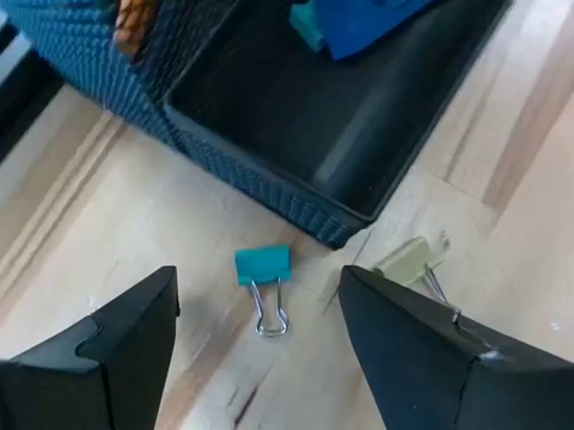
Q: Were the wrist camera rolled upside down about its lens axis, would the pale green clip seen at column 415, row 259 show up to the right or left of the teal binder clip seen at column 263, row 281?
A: left
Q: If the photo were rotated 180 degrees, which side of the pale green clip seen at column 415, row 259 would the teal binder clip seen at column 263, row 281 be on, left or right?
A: right
